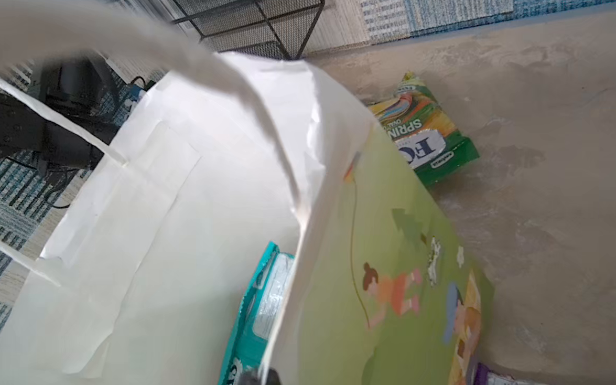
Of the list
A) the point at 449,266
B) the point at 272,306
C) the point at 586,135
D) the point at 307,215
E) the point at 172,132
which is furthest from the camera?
the point at 586,135

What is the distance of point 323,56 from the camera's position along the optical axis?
0.64m

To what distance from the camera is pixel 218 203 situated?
0.25 metres

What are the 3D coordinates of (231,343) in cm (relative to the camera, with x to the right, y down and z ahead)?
(-5.6, 10.2, 24.8)

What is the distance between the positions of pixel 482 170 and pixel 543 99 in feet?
0.31

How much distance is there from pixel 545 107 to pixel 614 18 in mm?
119

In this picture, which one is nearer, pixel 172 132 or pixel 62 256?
pixel 62 256

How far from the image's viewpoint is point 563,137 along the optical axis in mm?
370

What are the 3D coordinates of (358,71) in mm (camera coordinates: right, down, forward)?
(74, -177, 570)

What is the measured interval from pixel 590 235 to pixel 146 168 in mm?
344

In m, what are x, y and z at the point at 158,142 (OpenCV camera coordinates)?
(-0.099, -0.031, 0.222)

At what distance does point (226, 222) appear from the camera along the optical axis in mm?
256

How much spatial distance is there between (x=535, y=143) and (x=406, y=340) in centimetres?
29.1

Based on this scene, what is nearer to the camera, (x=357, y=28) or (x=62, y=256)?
(x=62, y=256)

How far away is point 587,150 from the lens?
0.35 m

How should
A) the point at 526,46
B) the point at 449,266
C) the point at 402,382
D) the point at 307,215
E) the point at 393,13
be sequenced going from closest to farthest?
the point at 307,215, the point at 402,382, the point at 449,266, the point at 526,46, the point at 393,13

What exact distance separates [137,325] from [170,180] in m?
0.09

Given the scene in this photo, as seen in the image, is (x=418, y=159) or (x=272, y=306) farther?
(x=418, y=159)

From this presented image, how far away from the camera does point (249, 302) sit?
0.26 metres

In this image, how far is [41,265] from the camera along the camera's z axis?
177 millimetres

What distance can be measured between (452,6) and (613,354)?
42.8 cm

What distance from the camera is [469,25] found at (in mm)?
538

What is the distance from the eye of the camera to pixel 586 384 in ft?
0.88
